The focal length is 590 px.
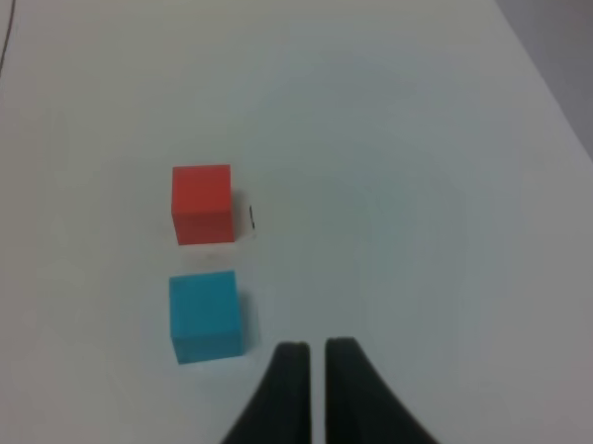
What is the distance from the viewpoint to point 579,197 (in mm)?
449

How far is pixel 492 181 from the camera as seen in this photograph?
1.506ft

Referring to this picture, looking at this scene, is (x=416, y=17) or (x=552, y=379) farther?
(x=416, y=17)

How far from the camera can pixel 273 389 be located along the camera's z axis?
0.313ft

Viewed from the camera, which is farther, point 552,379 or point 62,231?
point 62,231

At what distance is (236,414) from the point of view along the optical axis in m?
0.344

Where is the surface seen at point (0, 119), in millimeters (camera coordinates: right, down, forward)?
(-241, -84, 488)

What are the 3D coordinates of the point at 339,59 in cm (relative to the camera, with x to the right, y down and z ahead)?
(3.9, -14.9, 54.9)

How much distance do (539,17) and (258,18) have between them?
25.7 cm

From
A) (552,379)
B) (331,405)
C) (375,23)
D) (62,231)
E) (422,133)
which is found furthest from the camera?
(375,23)

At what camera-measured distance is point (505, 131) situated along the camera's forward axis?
0.493 metres

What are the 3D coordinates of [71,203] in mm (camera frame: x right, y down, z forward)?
(-165, -14, 437)

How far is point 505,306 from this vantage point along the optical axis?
39.2 centimetres

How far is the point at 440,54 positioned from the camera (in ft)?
1.819

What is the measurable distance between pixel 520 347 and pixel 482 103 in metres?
0.228

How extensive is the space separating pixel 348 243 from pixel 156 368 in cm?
15.4

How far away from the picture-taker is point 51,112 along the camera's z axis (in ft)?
1.626

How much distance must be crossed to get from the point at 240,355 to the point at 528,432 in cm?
17.1

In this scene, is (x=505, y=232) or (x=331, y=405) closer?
(x=331, y=405)

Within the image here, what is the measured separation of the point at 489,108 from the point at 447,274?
17.8cm

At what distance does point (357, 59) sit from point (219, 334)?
31.5cm

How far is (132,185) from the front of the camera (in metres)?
0.449

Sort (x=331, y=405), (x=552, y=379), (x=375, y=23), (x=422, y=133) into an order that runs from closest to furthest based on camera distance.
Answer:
1. (x=331, y=405)
2. (x=552, y=379)
3. (x=422, y=133)
4. (x=375, y=23)
